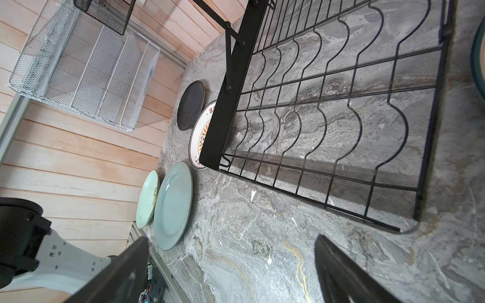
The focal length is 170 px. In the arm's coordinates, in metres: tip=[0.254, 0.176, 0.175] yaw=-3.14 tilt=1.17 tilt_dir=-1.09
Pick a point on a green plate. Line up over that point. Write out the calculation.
Green plate: at (174, 199)
Spot straight below the gripper: (333, 243)
Gap right in the image ≈ -0.406 m
Gap up in the image ≈ 0.112 m
Image right, in the arm's axes = (cos(yaw), sin(yaw)) = (cos(-3.14), sin(-3.14)) = (-1.000, -0.002)
Image up, in the arm's axes = (-sin(yaw), cos(yaw)) = (0.002, -1.000)
Move = gap right * image right + gap up * image up = -0.406 * (-1.000, -0.002) + 0.112 * (0.002, -1.000) = (0.406, -0.111) m
New position = tip + move = (0.254, 0.176) + (0.406, -0.111) = (0.660, 0.065) m
Length of the move = sqrt(0.406^2 + (-0.111)^2) = 0.421 m
Lined up before moving (within 0.02 m)? 0.421 >= 0.02, so no
